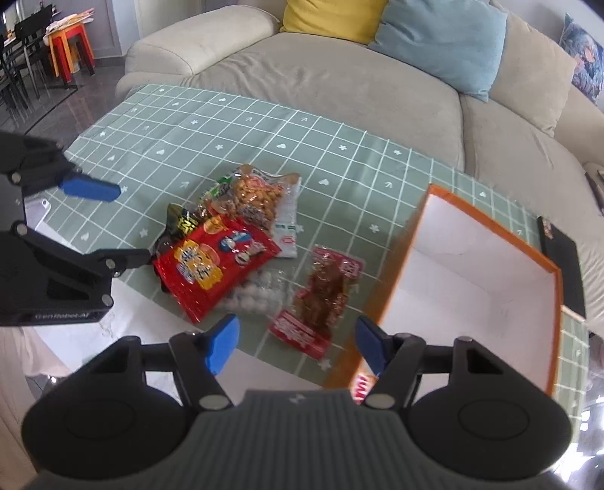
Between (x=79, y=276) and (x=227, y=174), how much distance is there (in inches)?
11.49

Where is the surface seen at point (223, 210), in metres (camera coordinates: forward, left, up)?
(0.350, 0.096, 0.055)

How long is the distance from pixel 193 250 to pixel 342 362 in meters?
0.195

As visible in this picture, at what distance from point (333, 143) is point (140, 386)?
19.12 inches

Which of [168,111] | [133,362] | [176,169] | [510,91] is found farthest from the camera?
[510,91]

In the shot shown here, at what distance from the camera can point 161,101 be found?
1.713 feet

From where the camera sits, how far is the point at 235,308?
0.992 feet

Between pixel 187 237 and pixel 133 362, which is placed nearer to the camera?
pixel 133 362

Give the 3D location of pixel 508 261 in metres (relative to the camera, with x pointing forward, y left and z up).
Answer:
(0.286, -0.265, -0.010)

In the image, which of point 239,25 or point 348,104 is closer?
point 348,104

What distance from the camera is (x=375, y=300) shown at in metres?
0.279

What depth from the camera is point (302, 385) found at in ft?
0.899

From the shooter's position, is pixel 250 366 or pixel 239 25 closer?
pixel 250 366

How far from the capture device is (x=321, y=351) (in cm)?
29.1

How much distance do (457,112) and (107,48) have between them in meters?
2.446

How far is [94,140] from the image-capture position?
44.6cm

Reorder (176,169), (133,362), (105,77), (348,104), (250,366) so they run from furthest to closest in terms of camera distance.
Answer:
(105,77)
(348,104)
(176,169)
(250,366)
(133,362)

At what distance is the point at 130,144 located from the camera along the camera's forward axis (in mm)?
440

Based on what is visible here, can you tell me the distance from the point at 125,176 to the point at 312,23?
0.882 m

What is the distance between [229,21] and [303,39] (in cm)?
28.0

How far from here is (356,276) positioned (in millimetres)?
339

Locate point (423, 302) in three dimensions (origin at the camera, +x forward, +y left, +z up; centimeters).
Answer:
(33.2, -15.8, -6.1)

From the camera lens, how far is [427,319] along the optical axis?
320 mm
